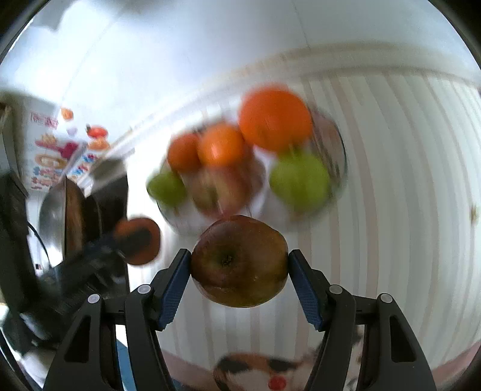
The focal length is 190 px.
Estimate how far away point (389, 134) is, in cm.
16.3
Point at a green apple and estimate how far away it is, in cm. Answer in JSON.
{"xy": [299, 178], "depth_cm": 15.8}
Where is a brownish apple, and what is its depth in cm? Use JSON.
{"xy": [239, 257], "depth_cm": 9.9}
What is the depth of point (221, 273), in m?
0.099
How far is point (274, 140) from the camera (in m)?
0.166
